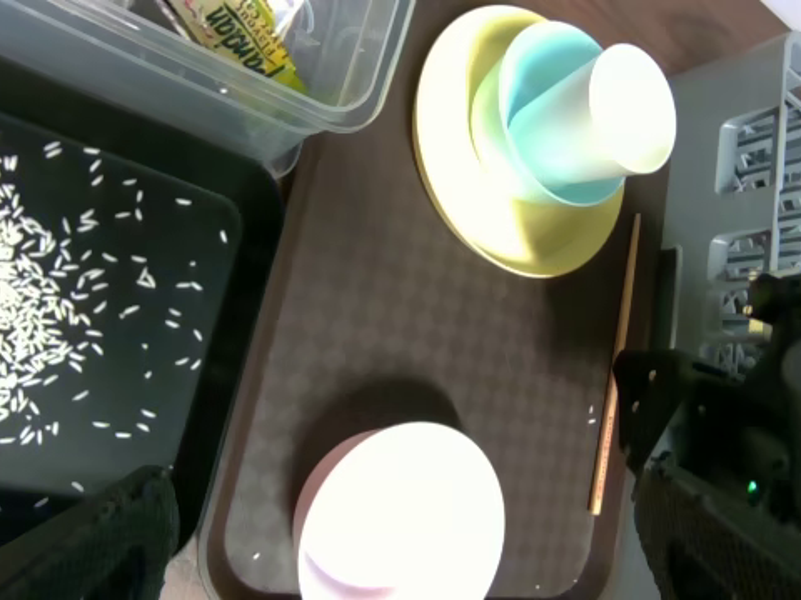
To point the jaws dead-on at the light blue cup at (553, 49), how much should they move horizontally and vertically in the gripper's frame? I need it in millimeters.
99 mm to the right and 65 mm up
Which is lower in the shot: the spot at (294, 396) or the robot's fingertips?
The robot's fingertips
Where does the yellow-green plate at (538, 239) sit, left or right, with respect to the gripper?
Right
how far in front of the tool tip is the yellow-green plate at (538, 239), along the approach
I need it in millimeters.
About 294 mm
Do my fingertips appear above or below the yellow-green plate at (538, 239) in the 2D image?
Below
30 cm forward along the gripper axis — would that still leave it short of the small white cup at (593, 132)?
No
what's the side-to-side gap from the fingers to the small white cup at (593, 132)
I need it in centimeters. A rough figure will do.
11 cm to the right
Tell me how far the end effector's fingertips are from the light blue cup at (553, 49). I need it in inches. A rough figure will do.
About 14 in
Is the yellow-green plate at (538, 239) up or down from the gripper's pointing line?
Down
